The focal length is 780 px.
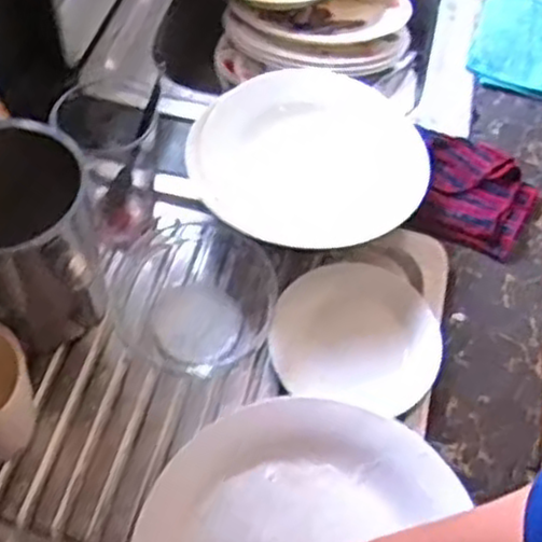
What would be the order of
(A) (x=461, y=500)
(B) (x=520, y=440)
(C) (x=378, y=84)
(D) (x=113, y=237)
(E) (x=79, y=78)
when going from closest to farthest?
(A) (x=461, y=500) → (B) (x=520, y=440) → (D) (x=113, y=237) → (E) (x=79, y=78) → (C) (x=378, y=84)

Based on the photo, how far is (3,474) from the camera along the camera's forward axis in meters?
0.63

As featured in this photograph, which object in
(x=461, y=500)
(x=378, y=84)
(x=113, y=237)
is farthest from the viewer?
(x=378, y=84)

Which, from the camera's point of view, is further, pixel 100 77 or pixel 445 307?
pixel 100 77

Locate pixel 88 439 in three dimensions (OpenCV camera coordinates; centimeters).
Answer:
(-14.8, 13.4, 65.1)

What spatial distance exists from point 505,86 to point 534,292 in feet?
0.83

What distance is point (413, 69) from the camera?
0.99m

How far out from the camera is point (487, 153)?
77.6 cm

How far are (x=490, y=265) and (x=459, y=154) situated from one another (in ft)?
0.38

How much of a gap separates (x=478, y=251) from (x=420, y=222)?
60 mm

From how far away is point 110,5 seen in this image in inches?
38.06

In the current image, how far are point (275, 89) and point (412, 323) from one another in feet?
0.88

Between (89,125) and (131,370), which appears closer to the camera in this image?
(131,370)

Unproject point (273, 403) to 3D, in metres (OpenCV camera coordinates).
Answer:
(0.002, 0.099, 0.610)

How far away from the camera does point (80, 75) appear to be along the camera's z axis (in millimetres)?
832

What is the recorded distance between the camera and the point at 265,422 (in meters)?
0.61

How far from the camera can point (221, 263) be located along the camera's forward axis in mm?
700

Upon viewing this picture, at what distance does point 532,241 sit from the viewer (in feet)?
2.45

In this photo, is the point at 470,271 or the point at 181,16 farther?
the point at 181,16

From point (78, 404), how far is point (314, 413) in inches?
7.87

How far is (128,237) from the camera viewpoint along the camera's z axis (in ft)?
2.39

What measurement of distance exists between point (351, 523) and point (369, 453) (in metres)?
0.05

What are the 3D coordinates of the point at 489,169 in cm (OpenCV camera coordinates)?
(21.8, -10.2, 77.0)
